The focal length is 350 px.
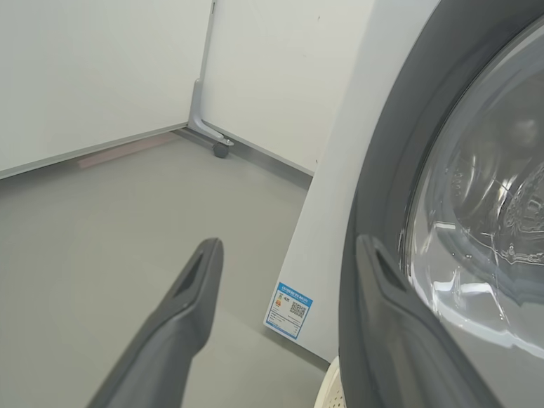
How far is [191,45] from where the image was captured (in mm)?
986

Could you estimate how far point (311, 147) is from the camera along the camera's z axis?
1.001 metres

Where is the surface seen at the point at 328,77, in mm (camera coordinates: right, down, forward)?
(154, -342, 912)

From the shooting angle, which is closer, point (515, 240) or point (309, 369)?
point (515, 240)

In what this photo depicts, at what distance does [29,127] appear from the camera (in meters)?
0.718

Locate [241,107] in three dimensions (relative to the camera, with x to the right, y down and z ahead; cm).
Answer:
(-9.3, -29.6, 105.0)

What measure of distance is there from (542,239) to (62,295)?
0.692 m

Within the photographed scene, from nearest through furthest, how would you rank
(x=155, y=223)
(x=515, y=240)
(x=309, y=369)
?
(x=515, y=240), (x=309, y=369), (x=155, y=223)

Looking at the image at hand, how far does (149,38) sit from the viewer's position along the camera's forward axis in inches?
33.67

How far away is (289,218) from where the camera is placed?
920 mm

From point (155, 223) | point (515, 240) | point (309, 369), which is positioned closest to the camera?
point (515, 240)

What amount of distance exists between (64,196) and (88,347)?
396 millimetres

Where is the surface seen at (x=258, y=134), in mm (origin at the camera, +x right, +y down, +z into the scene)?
(-41, -215, 1058)

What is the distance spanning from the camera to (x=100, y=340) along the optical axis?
0.540m

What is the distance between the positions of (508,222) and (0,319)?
708mm

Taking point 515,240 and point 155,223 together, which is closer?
point 515,240

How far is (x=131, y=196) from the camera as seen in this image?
841 millimetres

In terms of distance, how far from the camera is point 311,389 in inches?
21.34

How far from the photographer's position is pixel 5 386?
458mm

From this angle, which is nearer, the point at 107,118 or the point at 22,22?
the point at 22,22

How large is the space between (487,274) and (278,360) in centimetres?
34.5

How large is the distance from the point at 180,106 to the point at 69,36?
39.6cm

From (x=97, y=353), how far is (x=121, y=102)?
0.612 meters
